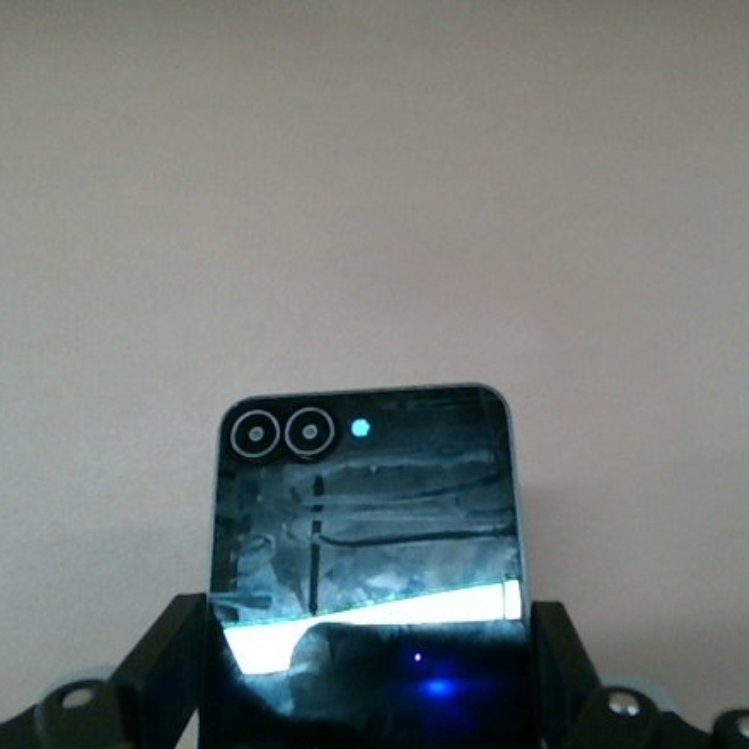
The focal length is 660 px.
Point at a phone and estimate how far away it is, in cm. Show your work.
Location: (367, 637)
Endpoints: (209, 587), (525, 572)
Size in pixels = √((525 - 209)² + (587 - 572)²) = 316 px
True size ≈ 7.1 cm
Depth = focal length × true size / size in pixels = 660 × 7.1 / 316 = 14.8 cm
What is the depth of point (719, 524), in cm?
27.4
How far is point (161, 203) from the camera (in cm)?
30.4
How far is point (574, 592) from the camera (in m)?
0.27
